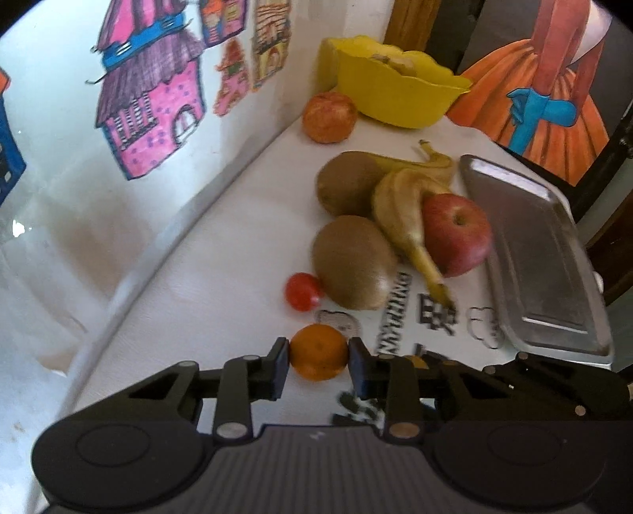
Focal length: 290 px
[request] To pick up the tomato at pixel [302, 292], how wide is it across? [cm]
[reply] 2.4 centimeters.
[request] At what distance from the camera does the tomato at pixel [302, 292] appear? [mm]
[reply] 181 millimeters.
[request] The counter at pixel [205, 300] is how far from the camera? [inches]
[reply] 7.3 inches.
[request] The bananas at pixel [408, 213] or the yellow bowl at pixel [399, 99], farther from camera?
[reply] The yellow bowl.
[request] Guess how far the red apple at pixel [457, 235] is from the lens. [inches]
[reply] 7.6 inches.
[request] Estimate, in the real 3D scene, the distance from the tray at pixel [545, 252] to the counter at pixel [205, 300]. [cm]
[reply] 37.2 centimeters.
